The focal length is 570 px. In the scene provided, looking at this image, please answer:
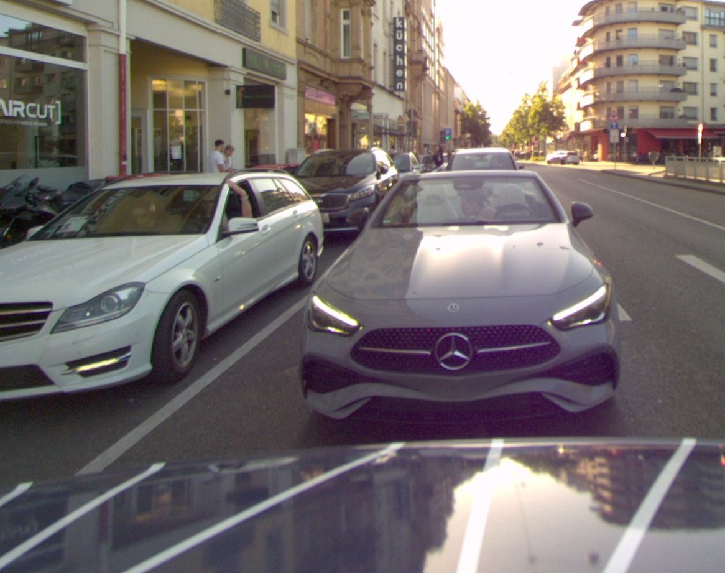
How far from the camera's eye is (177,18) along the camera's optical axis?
12.1m

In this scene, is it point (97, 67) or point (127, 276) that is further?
point (97, 67)

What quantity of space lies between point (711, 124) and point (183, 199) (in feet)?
210

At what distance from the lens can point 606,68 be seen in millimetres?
53315

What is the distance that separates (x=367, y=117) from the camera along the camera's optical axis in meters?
25.5

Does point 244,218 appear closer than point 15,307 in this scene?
No

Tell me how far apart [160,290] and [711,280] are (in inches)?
233

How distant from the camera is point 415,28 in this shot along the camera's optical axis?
4526cm

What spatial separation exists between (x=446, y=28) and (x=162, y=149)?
6640cm

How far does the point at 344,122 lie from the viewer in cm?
2554

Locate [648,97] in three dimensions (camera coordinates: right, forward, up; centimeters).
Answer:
(2932, 5162, 1868)

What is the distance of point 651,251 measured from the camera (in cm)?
831

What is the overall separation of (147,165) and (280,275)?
967 centimetres

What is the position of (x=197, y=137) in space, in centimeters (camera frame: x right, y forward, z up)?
(-432, 1632, 406)

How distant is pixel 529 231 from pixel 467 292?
2286 mm

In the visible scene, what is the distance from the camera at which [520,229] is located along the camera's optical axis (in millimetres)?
5284

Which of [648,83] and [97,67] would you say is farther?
[648,83]

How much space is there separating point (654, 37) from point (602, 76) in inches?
269

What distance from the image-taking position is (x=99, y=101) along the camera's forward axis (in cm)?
1056

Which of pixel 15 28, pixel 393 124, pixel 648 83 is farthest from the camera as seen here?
pixel 648 83

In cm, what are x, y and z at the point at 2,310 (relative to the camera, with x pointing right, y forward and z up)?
(-210, 419, -8)

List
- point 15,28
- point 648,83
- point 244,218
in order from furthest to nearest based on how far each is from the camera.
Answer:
point 648,83
point 15,28
point 244,218

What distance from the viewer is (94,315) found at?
4.11 metres
